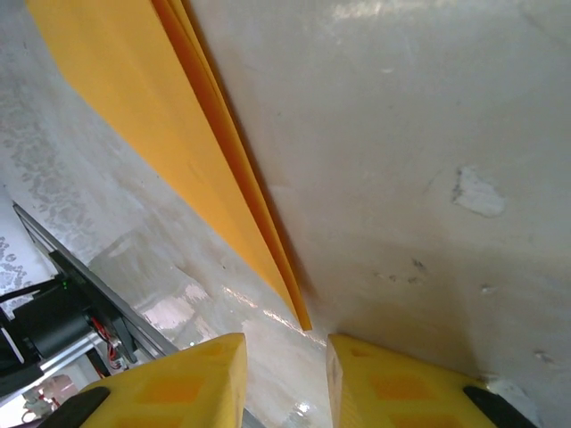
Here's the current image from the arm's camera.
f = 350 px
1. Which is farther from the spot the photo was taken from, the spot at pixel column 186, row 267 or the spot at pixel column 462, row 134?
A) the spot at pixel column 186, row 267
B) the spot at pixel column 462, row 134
A
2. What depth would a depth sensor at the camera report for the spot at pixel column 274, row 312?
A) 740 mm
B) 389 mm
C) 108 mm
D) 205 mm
C
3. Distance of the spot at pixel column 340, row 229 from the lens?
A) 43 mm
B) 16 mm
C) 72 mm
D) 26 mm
C
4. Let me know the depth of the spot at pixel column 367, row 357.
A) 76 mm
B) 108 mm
A
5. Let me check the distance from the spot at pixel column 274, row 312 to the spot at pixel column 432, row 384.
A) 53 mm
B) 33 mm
A
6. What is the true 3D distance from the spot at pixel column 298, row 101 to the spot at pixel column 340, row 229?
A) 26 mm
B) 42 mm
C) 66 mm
A
